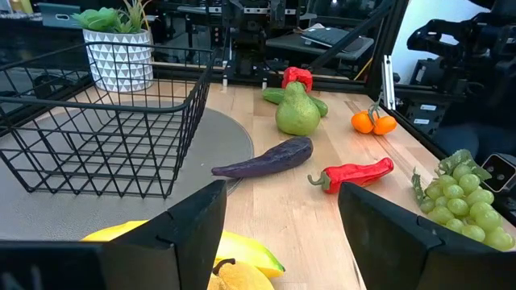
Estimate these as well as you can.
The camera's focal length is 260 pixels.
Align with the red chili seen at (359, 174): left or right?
Right
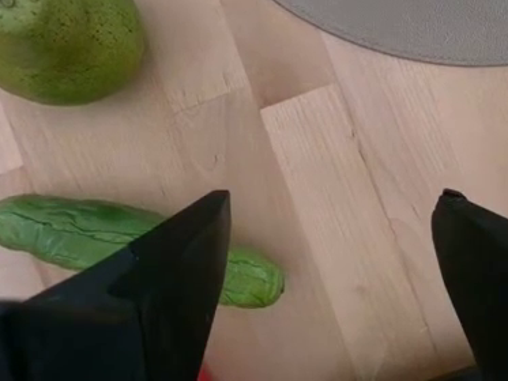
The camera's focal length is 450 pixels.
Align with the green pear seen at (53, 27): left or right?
Left
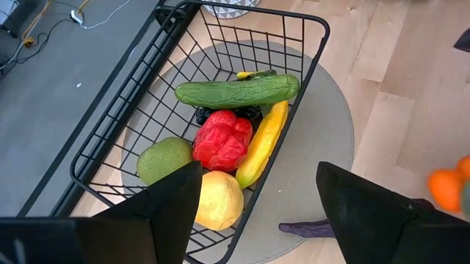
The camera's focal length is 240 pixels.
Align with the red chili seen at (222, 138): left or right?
Left
